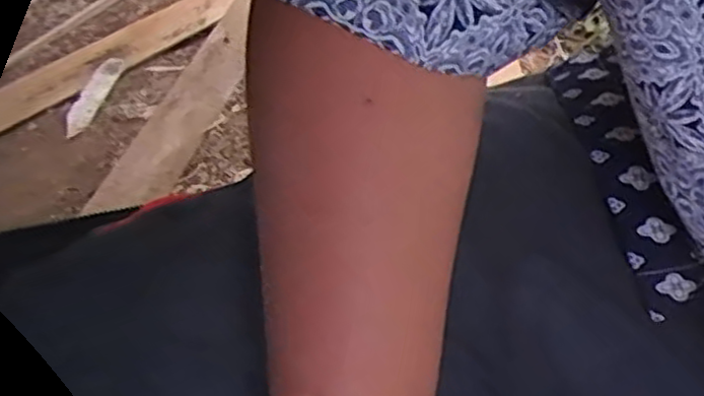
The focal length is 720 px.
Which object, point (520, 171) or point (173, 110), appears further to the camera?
point (173, 110)

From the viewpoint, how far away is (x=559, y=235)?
293 mm

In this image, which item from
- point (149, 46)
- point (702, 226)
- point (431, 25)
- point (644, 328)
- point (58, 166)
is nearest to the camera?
point (431, 25)

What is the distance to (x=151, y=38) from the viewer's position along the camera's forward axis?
756 millimetres

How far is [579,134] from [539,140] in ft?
0.059

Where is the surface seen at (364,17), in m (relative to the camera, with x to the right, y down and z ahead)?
(0.004, -0.056, 0.222)

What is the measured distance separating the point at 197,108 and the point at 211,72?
0.165 ft

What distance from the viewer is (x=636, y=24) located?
0.217 metres

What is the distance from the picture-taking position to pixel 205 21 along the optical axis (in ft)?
2.517

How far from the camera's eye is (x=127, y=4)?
33.33 inches

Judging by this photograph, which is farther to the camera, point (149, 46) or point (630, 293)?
point (149, 46)

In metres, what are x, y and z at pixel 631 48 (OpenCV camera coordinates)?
(0.089, -0.047, 0.227)

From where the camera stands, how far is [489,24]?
0.227 metres

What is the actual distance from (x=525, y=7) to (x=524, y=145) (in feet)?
0.322

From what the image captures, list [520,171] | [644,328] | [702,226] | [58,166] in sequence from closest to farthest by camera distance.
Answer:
[702,226]
[644,328]
[520,171]
[58,166]

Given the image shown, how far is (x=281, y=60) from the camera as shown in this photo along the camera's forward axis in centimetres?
23.8

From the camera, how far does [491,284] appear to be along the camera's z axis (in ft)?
0.935

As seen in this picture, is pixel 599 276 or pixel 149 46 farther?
pixel 149 46

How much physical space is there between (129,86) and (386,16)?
535mm

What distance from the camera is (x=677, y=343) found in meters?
0.280

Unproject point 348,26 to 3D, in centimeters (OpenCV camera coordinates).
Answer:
(-0.1, -5.3, 22.3)

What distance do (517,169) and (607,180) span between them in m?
0.037
